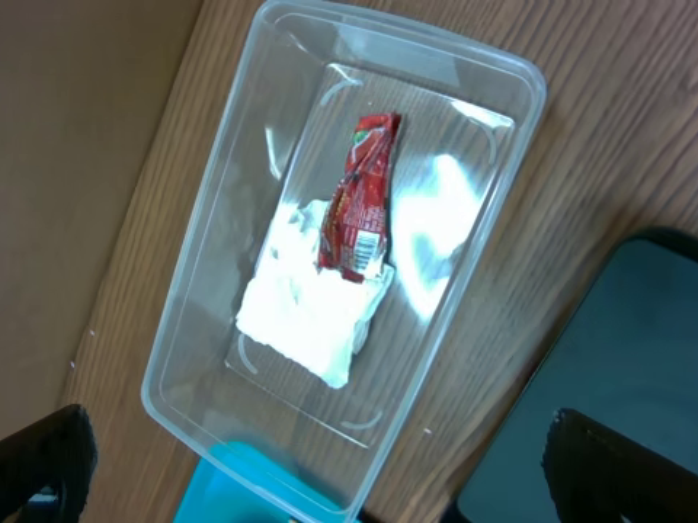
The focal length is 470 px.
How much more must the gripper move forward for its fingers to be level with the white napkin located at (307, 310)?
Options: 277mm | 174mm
277mm
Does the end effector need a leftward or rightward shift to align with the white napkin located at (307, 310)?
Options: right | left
left
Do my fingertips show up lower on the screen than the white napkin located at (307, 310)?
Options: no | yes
yes
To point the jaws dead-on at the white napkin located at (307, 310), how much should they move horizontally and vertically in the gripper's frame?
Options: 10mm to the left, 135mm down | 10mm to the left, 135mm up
10mm to the left, 135mm down
